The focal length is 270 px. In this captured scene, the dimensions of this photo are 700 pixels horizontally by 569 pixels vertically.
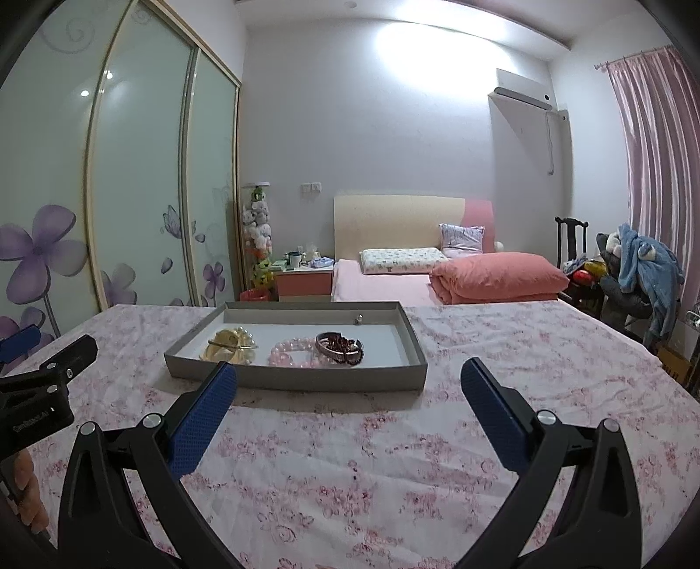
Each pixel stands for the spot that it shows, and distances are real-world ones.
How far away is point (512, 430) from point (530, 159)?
310.8 centimetres

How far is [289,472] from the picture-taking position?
0.178m

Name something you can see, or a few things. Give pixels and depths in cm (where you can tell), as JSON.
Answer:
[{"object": "gold bangle", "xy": [231, 344]}, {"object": "pink flowered cloth", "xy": [394, 473], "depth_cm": 17.7}, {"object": "shallow grey rectangular tray", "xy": [302, 382], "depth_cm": 28.1}]

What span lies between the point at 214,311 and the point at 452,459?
430 mm

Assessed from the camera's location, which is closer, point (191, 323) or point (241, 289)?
point (191, 323)

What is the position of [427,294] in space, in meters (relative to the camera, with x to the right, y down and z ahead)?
(0.454, 0.057, 1.532)

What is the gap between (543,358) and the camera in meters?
0.309

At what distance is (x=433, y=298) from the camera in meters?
1.464

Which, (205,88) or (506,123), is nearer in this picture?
(205,88)

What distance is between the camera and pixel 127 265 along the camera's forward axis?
95.3 cm

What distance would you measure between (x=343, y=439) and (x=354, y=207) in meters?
2.174

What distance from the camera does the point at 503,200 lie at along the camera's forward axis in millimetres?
2265

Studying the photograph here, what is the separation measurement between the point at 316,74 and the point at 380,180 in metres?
1.237

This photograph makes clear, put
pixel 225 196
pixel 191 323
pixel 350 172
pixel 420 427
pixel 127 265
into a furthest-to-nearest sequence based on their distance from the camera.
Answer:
pixel 350 172, pixel 225 196, pixel 127 265, pixel 191 323, pixel 420 427

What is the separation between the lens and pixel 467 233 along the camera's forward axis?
2.185 m

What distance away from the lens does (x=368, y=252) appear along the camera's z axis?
216.2 centimetres

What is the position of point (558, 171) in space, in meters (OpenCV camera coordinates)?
(2.356, -1.271, 2.167)

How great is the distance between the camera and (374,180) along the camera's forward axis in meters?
2.238
